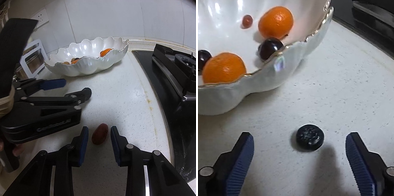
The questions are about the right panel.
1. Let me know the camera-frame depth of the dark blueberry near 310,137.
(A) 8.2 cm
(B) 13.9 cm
(B) 13.9 cm
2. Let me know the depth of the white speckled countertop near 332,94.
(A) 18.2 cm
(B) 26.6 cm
(A) 18.2 cm
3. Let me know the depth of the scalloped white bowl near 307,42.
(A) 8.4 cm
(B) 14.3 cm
(B) 14.3 cm
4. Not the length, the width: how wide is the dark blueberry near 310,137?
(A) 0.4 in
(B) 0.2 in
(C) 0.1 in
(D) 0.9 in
(D) 0.9 in
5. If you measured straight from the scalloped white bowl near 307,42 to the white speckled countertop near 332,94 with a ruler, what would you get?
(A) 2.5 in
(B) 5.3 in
(A) 2.5 in
